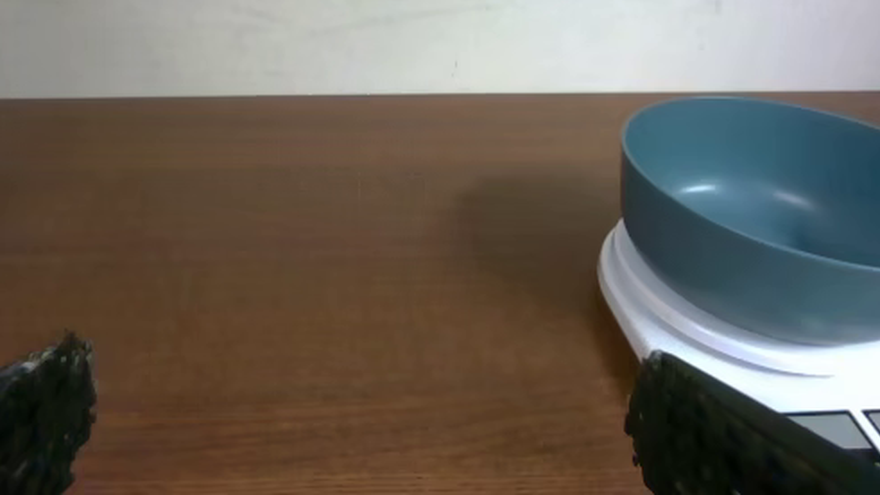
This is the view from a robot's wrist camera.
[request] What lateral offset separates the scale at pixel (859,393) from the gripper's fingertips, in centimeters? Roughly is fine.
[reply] 23 right
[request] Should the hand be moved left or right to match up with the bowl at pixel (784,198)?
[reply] right
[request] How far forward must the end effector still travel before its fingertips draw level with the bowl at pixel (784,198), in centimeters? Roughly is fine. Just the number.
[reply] 24
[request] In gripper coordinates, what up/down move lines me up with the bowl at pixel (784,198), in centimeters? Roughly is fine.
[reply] 10 down
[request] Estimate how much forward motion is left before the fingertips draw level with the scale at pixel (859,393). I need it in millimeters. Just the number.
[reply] 126
